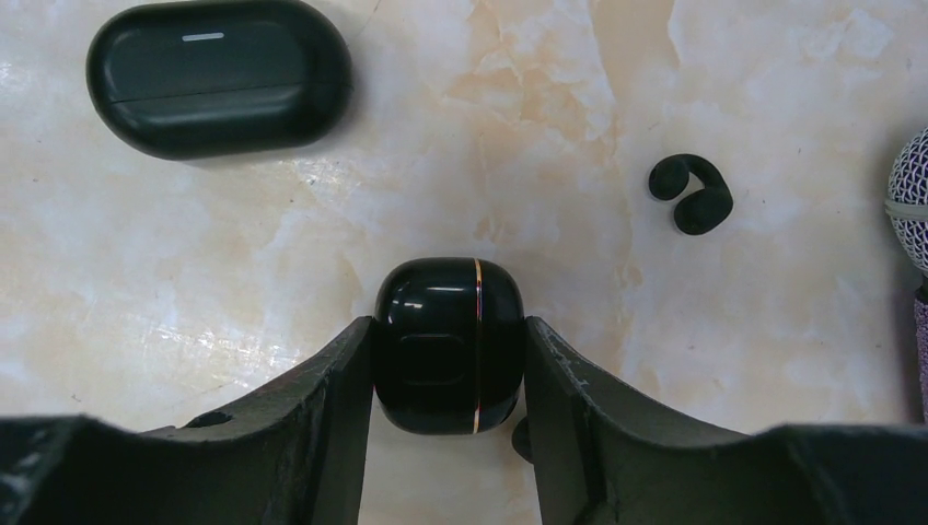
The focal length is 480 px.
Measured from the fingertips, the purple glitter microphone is 0.15 m away.
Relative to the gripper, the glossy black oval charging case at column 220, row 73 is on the left.
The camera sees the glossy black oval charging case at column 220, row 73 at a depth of 0.12 m.
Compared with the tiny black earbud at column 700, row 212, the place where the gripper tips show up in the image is lower.
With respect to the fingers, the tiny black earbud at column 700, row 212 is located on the right.
